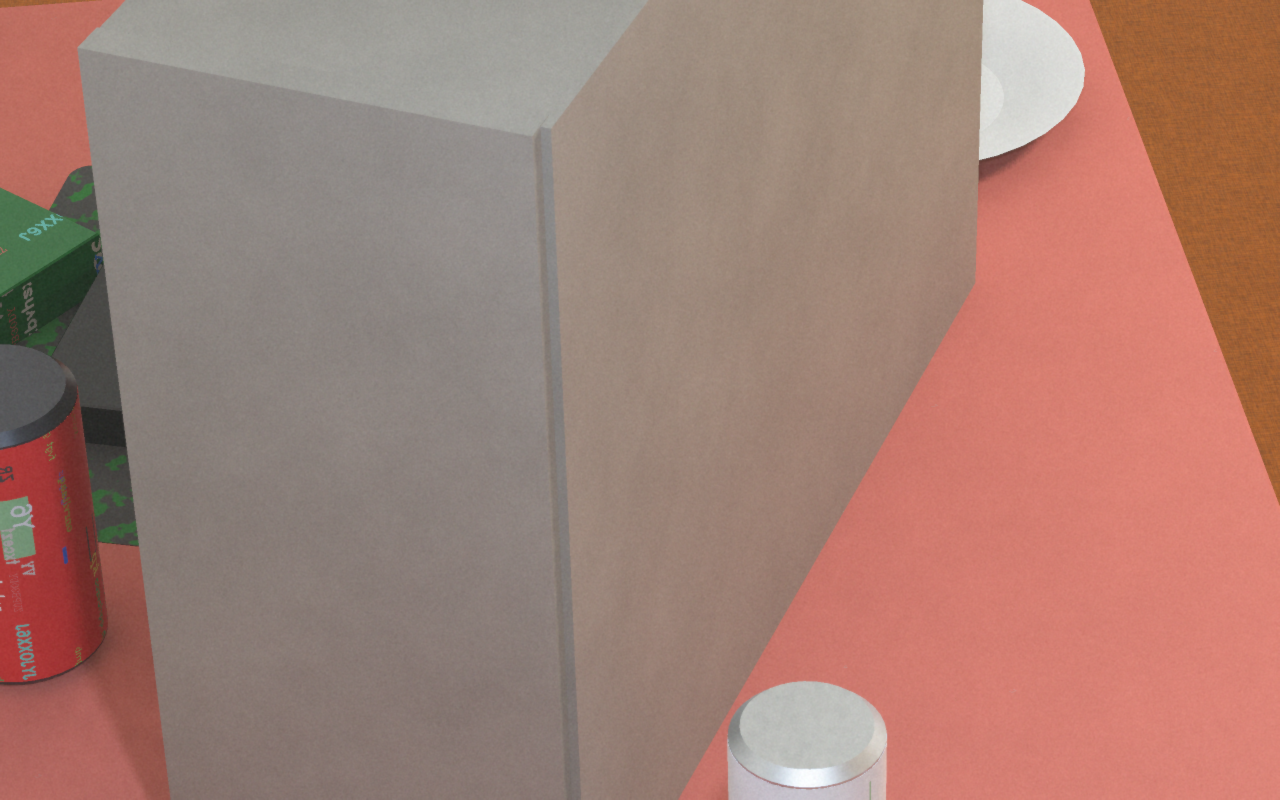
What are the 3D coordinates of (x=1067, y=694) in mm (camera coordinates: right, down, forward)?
(165, 113, 1581)

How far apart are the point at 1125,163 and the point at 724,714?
1.404 ft

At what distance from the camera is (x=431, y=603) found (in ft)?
4.561

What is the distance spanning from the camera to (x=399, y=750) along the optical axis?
1437 mm

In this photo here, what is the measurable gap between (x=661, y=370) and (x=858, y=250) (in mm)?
223

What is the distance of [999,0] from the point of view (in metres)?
1.965

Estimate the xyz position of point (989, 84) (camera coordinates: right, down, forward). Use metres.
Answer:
(0.164, -0.148, 1.930)

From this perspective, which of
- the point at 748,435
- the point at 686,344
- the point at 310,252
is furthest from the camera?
the point at 748,435

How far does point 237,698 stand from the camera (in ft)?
4.769

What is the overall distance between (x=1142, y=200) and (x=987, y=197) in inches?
2.75

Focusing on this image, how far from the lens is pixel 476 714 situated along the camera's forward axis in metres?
1.413

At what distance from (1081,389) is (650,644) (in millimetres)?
343

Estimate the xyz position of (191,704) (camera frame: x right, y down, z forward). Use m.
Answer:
(-0.160, 0.109, 1.464)

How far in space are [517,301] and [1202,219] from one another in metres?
2.143

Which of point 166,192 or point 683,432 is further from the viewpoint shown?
point 683,432

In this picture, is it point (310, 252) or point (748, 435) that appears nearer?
point (310, 252)

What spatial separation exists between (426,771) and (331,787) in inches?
1.68

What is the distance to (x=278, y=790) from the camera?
1473 mm

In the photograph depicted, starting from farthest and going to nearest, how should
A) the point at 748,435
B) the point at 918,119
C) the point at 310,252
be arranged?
1. the point at 918,119
2. the point at 748,435
3. the point at 310,252

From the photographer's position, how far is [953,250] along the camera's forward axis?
1.758 metres

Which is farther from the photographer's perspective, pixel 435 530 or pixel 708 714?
pixel 708 714

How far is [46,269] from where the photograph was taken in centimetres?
178.3

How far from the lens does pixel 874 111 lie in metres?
1.599
